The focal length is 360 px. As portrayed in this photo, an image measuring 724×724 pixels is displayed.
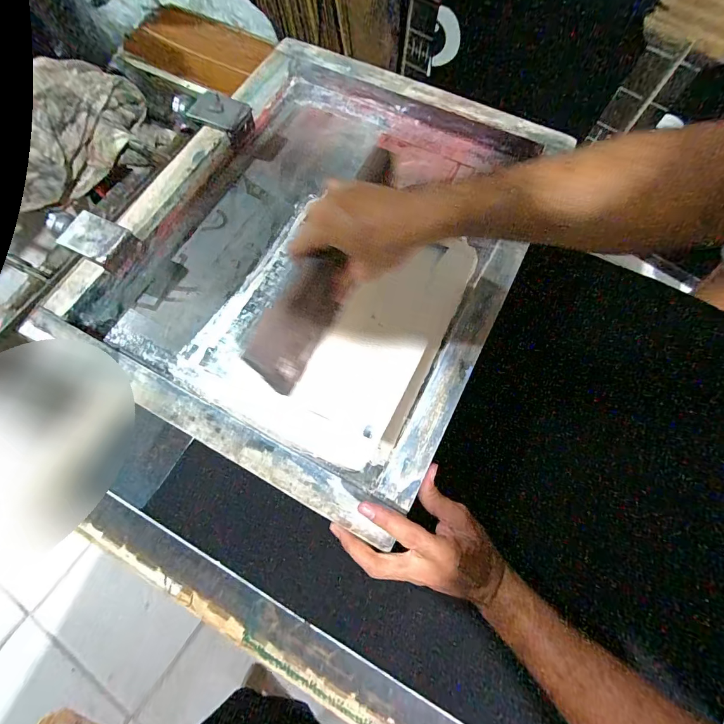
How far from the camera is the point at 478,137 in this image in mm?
518

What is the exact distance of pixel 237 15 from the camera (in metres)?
1.116

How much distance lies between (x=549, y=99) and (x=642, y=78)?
61.9 centimetres

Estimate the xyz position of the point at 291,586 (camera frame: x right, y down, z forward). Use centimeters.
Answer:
(-7.3, 23.4, 38.2)

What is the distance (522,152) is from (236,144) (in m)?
0.405

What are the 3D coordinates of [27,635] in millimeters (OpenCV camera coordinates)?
(-930, 762, 1032)

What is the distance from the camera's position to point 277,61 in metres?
0.556

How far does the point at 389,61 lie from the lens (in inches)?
55.15

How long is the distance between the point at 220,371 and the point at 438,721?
1.342 ft

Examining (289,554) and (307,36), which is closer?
(289,554)

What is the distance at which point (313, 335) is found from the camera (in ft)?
1.241

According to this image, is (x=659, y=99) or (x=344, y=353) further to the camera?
(x=659, y=99)

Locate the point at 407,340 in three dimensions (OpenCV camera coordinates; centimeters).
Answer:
(5.4, -2.5, 42.7)

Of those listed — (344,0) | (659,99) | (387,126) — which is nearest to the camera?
(387,126)

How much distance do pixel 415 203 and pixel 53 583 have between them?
1433 mm

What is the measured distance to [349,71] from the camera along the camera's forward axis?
541 mm

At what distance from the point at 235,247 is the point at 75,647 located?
1248mm

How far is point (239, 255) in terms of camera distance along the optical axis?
47.8cm

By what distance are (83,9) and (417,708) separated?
1498mm

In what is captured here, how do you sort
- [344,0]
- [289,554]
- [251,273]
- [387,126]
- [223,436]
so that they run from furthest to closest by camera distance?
[344,0]
[387,126]
[251,273]
[289,554]
[223,436]

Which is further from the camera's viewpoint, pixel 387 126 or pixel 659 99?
pixel 659 99

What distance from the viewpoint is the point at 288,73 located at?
56.4 centimetres

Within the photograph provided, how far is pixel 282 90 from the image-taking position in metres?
0.566
